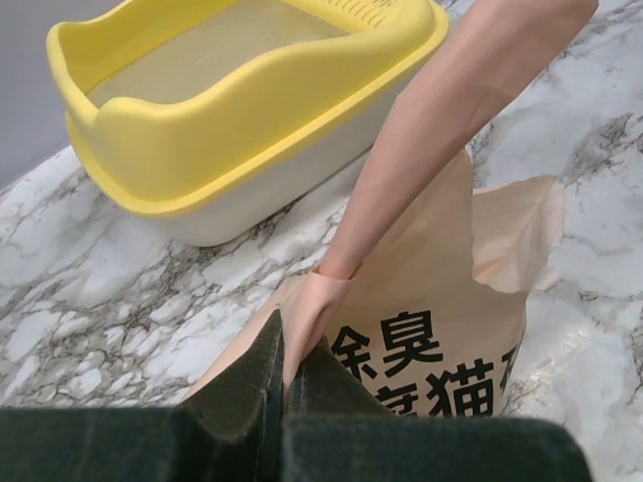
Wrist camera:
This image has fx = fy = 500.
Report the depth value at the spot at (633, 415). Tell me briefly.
Looks like 30.7 cm.
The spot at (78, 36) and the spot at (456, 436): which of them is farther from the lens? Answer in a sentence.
The spot at (78, 36) is more distant.
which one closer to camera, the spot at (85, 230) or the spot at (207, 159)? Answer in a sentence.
The spot at (207, 159) is nearer.
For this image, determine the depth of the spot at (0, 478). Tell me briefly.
Estimated at 3.1 cm.
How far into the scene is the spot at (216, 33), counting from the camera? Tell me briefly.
Approximately 59.9 cm.
